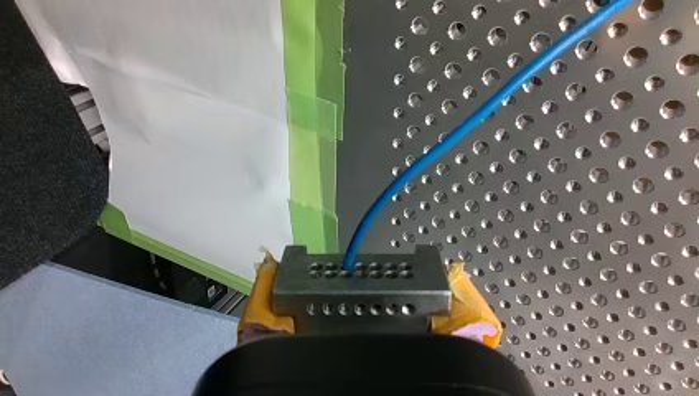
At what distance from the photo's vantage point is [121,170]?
522mm

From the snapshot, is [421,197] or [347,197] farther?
[347,197]

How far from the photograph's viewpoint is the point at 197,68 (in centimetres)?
36.6

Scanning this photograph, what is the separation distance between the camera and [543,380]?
349 mm

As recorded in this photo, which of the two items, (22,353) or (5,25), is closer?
(5,25)

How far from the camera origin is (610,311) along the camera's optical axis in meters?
0.289

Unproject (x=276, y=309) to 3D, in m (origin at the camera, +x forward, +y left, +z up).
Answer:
(0.118, 0.018, -0.023)

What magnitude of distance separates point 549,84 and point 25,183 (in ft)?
1.564

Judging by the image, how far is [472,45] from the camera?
24.5cm

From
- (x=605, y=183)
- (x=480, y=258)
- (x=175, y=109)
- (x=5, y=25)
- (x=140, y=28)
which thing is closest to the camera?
(x=605, y=183)

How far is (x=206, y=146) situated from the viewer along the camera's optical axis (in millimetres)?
408

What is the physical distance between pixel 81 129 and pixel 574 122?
0.477 meters

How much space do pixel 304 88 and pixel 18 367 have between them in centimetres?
63.1

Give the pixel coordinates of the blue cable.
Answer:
(429, 152)

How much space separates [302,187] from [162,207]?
0.207 meters

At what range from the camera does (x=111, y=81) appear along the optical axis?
456 millimetres

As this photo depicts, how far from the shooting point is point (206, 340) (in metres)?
0.503

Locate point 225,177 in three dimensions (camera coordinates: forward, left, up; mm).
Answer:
(414, 106, 29)
